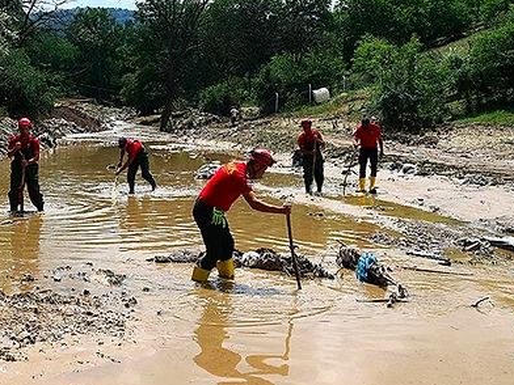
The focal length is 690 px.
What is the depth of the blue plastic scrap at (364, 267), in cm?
849.2
